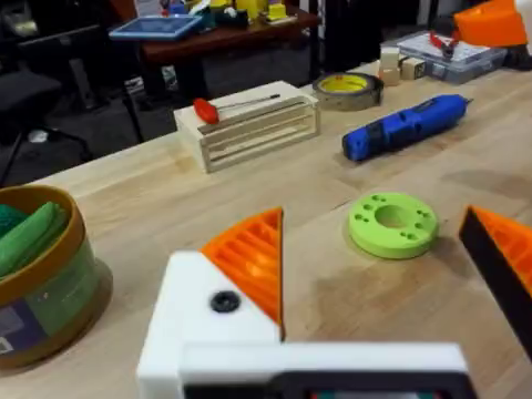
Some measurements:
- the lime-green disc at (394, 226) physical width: 8.5 cm
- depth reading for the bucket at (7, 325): 29.5 cm
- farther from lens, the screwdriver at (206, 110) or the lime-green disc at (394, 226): the screwdriver
